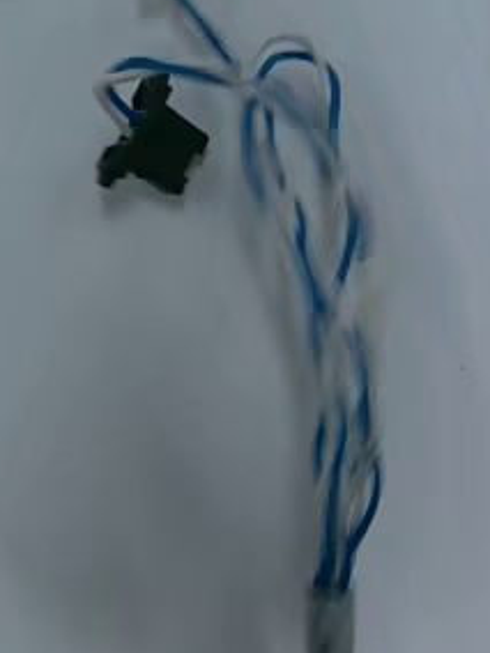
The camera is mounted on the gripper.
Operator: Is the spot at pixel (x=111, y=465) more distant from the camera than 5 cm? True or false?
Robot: True
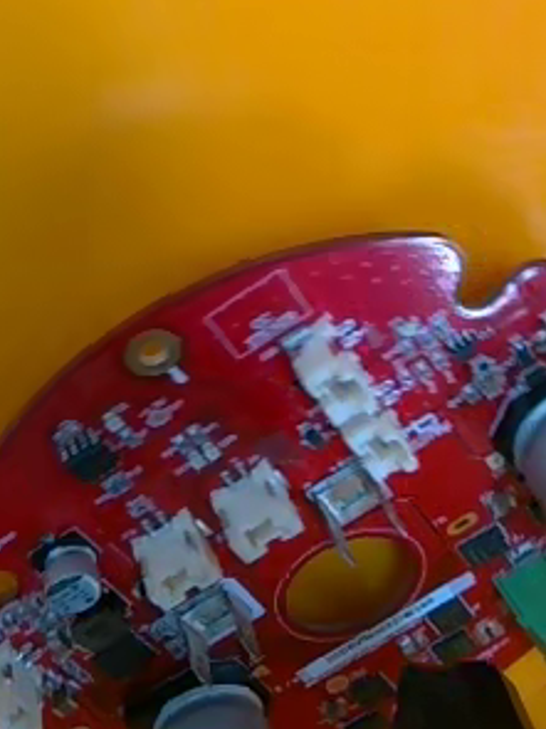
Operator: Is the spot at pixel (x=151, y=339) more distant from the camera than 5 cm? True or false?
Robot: True
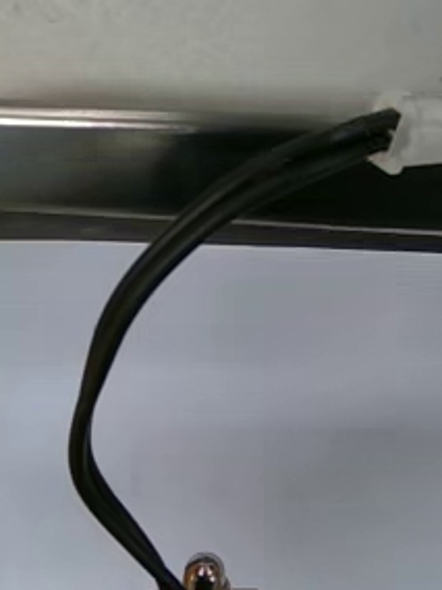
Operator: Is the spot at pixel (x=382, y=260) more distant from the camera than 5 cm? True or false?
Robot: True
